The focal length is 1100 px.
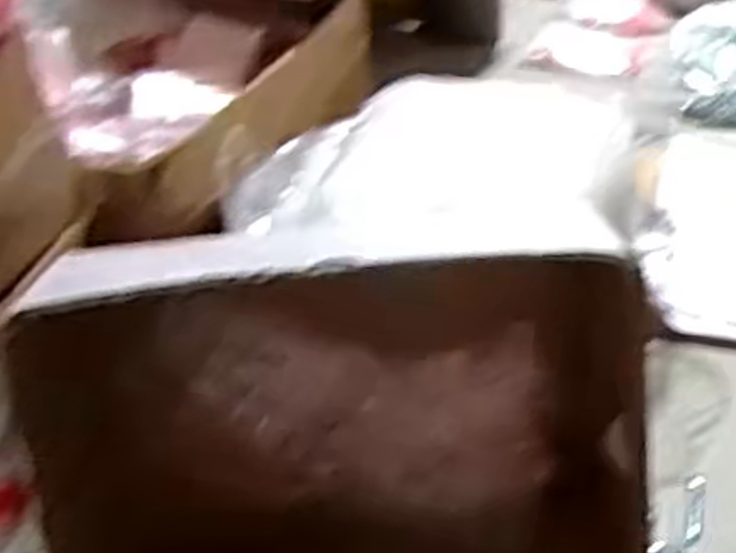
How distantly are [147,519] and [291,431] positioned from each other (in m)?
0.079

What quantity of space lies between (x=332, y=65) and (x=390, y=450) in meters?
0.381

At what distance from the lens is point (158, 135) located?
0.777m

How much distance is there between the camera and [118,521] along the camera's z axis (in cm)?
51.1

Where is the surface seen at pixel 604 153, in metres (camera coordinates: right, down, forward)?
(0.142, -0.074, 0.650)

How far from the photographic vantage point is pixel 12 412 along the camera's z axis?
467 mm

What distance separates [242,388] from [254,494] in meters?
0.050

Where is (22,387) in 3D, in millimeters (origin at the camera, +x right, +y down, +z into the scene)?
(-131, 43, 471)

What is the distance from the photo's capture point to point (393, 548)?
0.558 metres

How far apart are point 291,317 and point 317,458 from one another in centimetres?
7.5

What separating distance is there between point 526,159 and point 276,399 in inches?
7.96

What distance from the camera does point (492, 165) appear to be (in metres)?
0.634

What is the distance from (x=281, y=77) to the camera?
76.5cm

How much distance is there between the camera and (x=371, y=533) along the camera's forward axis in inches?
22.08

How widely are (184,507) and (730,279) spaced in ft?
1.320

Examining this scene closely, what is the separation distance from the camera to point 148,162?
25.92 inches

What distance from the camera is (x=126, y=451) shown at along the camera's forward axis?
1.686 ft

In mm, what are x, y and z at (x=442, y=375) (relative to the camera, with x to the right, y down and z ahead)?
(39, 49, 560)
